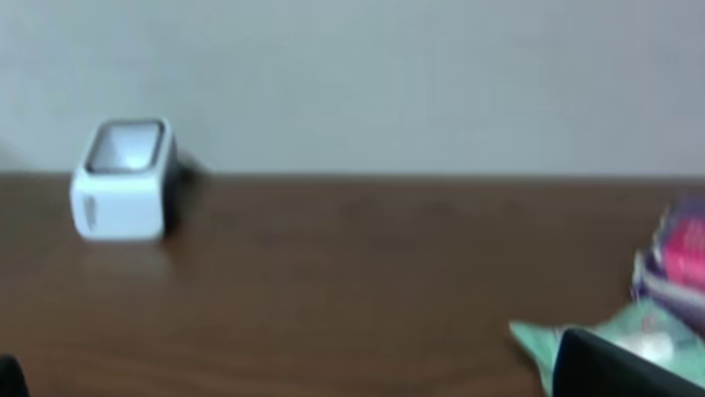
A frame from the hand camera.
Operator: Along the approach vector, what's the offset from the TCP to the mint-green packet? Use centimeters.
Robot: 19.7 cm forward.
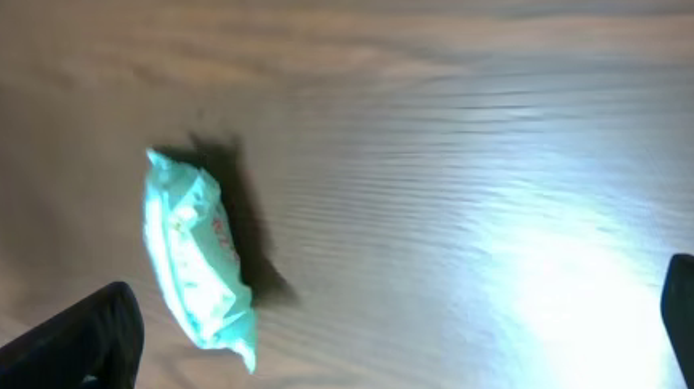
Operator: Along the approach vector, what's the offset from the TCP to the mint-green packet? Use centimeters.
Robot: 15.3 cm forward.
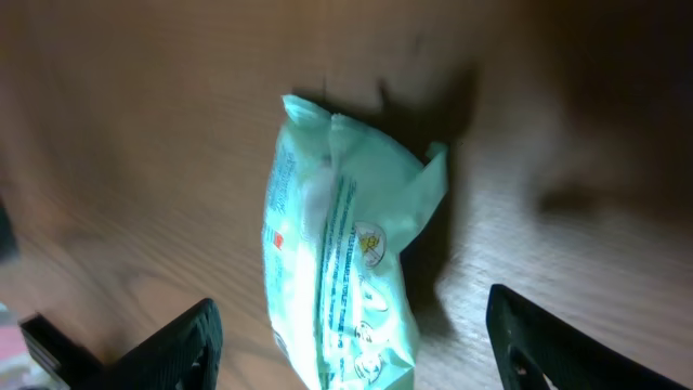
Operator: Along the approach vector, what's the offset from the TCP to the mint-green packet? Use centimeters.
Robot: 1.9 cm forward.
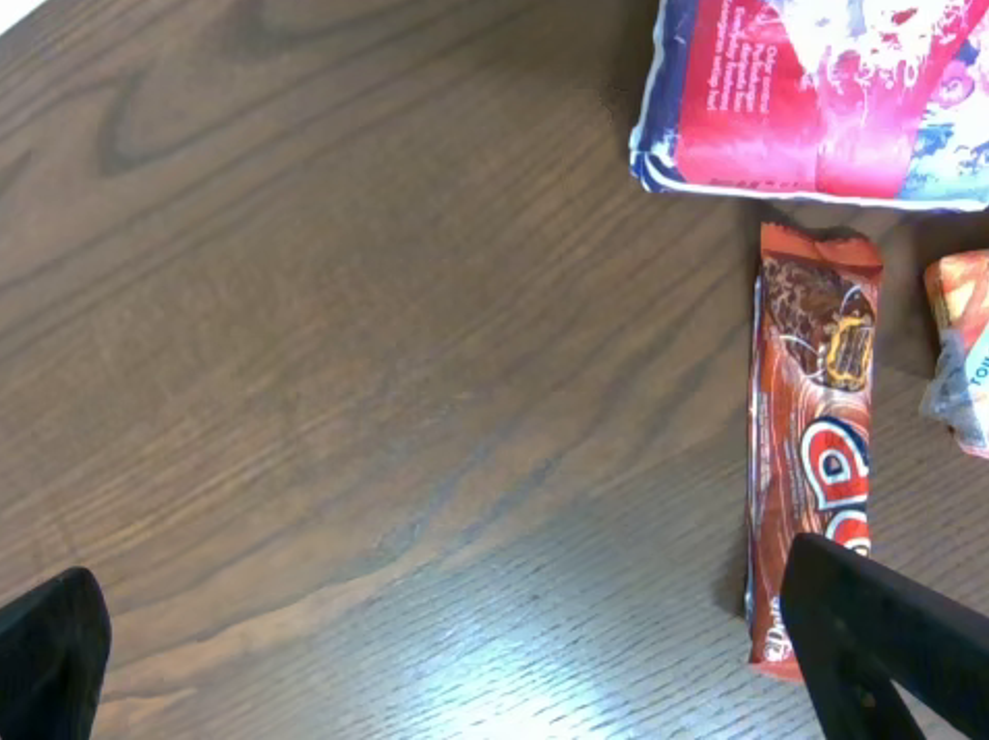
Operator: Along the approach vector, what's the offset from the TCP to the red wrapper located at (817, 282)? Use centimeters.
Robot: 18.4 cm forward.
